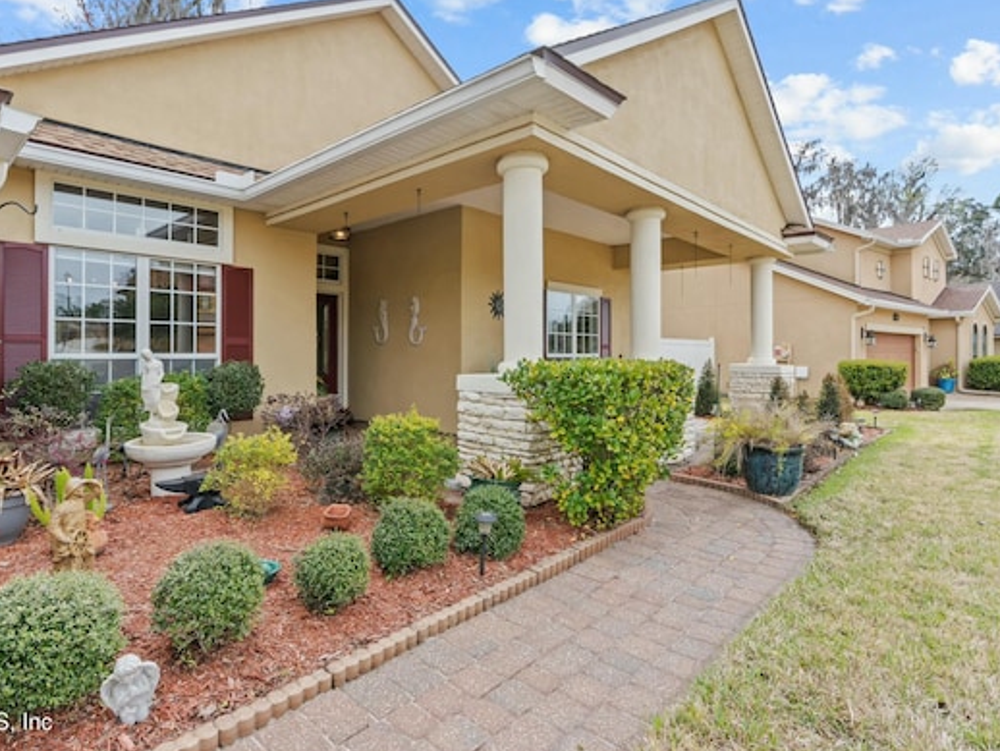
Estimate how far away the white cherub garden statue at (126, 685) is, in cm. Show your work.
Edges: (149, 660), (124, 724)
Physical size ≈ 28.2 cm
Size in pixels = √((149 - 124)² + (724 - 660)²) = 69 px
Focal length ≈ 520 px
Distance = focal length · physical size / size in pixels = 520 · 28.2 / 69 = 212.5 cm
